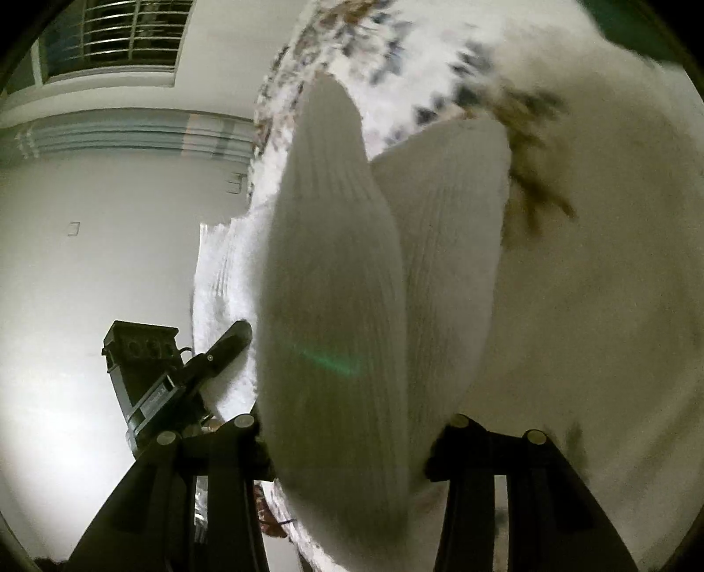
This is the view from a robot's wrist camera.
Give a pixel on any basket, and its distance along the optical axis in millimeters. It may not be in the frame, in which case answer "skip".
skip

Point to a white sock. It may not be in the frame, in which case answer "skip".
[334, 281]

